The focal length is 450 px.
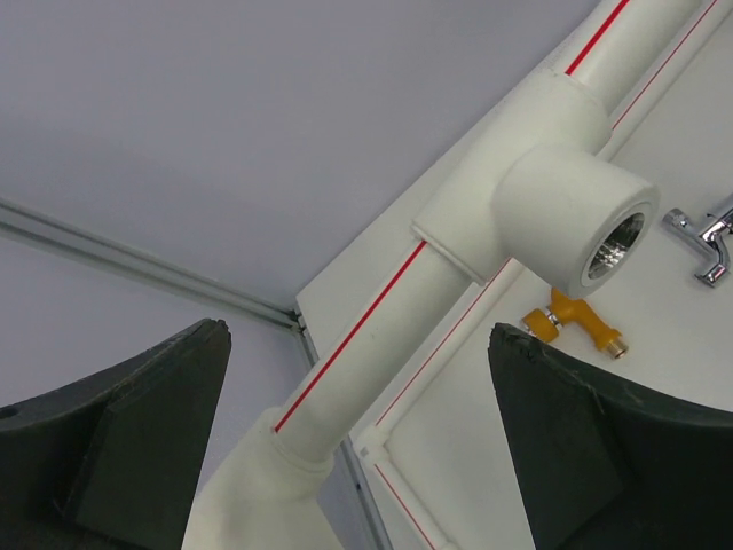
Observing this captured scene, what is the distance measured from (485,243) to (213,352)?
89mm

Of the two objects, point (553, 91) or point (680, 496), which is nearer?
point (680, 496)

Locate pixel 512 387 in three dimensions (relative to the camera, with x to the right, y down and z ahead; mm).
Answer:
(40, 31, 125)

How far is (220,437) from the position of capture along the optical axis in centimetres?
52.9

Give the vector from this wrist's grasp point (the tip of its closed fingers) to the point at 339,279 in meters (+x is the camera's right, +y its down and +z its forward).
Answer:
(-0.042, -0.016, 0.576)

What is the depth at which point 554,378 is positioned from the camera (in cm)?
9.8

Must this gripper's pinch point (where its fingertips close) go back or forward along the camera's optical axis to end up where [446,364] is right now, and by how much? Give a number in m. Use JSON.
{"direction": "forward", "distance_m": 0.409}

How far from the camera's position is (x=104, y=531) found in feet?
0.26

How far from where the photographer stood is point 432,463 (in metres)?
0.53

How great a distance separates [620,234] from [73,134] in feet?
1.74

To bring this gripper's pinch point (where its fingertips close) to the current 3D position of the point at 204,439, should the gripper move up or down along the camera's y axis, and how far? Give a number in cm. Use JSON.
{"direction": "down", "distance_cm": 2.8}

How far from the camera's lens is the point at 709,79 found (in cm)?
48.2

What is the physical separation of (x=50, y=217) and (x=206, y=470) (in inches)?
13.44

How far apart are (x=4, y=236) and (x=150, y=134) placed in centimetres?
19.2

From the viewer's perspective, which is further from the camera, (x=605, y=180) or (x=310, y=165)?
(x=310, y=165)

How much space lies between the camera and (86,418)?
0.07 m

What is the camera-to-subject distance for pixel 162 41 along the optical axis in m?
0.44

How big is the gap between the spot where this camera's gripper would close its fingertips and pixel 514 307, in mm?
419

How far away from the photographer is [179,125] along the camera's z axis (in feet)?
1.65

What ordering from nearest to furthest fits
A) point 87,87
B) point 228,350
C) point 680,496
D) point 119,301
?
point 680,496 < point 228,350 < point 87,87 < point 119,301

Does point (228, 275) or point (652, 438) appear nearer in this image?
point (652, 438)

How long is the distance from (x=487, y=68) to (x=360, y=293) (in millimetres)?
364

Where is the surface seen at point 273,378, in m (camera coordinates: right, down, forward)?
(-0.142, 0.152, 0.677)

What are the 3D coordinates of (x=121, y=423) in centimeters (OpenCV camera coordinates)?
(-4.7, 2.8, 8.4)

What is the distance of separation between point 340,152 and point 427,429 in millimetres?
376

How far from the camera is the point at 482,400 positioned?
1.687ft

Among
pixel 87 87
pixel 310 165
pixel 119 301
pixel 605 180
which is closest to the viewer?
pixel 605 180
